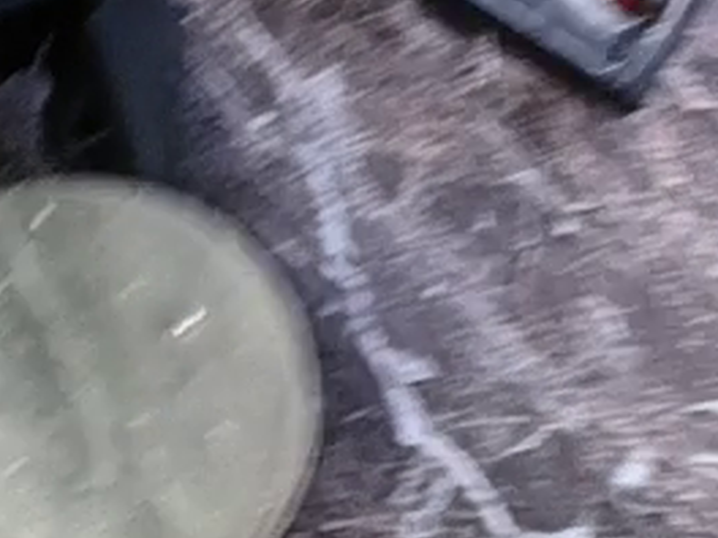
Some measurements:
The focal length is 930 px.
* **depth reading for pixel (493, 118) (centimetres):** 29.9
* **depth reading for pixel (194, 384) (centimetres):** 15.4
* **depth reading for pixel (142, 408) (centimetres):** 15.0
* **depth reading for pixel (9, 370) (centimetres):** 14.9
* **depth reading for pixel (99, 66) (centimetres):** 19.4
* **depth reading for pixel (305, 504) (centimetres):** 22.7
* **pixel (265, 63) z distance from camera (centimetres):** 28.0
